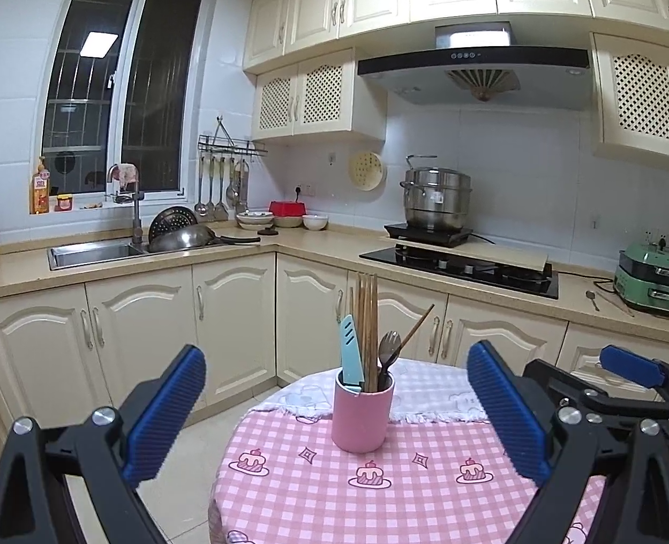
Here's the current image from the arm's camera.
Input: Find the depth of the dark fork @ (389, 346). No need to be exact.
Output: Around 18 inches
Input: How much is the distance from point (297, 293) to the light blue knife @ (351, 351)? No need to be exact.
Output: Around 40 inches
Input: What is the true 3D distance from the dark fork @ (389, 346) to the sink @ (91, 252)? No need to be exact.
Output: Around 51 inches
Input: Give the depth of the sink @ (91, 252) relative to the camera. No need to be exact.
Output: Around 44 inches
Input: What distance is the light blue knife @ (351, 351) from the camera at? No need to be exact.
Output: Around 18 inches
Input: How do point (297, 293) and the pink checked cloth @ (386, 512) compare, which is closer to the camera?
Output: The pink checked cloth @ (386, 512)
